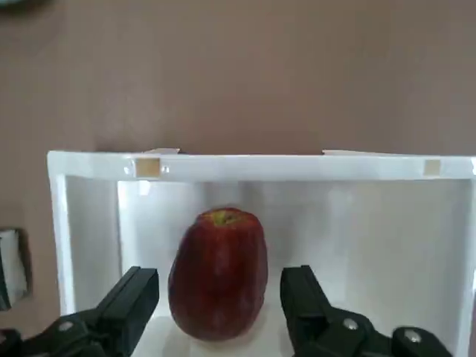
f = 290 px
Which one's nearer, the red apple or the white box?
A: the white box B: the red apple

A

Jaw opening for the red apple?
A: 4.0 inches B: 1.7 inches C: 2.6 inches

C

